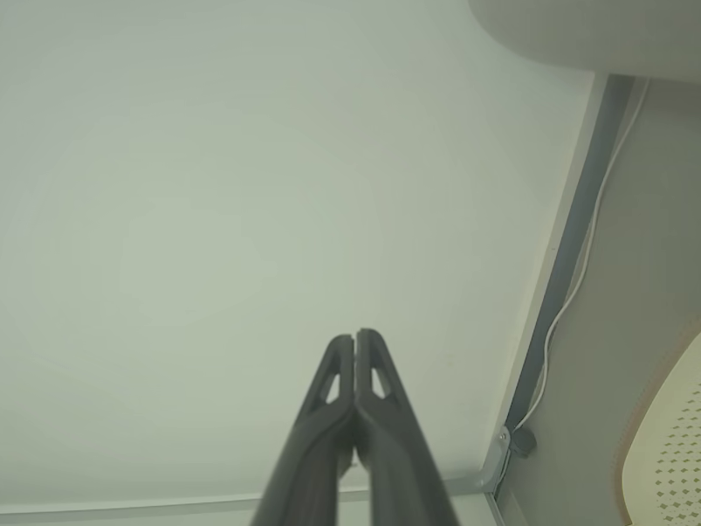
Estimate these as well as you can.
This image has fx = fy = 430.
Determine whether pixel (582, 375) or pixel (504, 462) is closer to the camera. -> Pixel (582, 375).
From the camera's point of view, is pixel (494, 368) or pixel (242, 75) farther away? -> Pixel (494, 368).
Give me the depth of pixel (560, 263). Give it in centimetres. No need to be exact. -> 80 cm.
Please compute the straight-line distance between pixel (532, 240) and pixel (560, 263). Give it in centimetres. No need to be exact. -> 7 cm.
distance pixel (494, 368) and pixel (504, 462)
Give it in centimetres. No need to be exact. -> 27 cm.
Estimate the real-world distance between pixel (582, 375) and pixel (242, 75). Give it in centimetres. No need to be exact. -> 76 cm.
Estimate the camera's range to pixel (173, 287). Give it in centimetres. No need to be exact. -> 74 cm.
